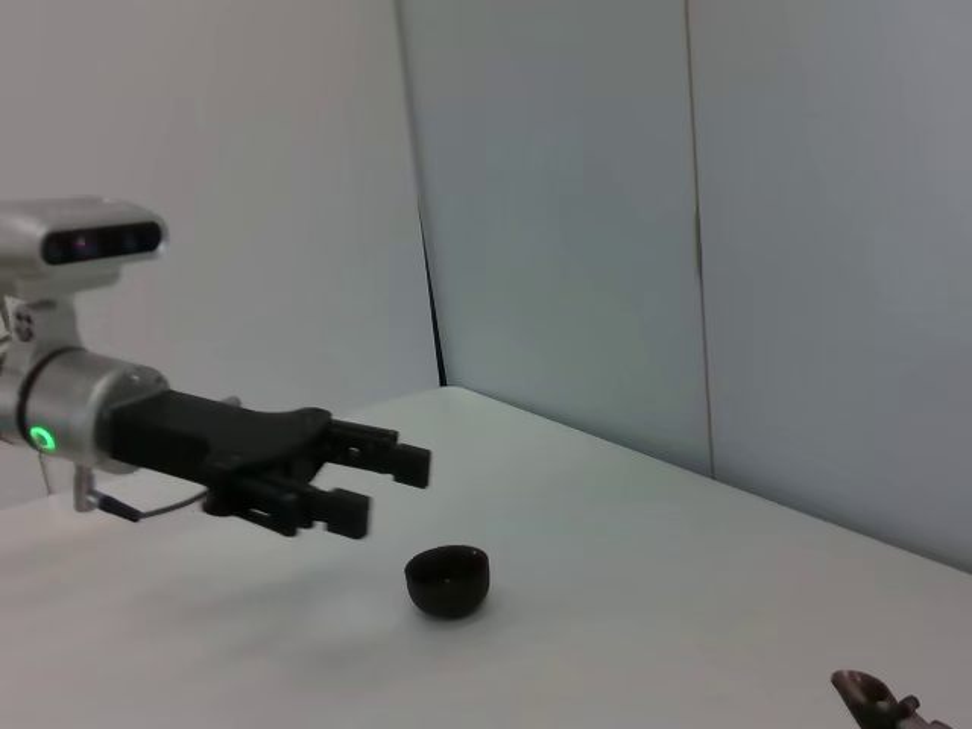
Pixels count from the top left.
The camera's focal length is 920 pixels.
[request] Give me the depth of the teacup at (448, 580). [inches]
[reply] 21.6 in
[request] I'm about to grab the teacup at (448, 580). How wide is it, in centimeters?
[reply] 4.9 cm
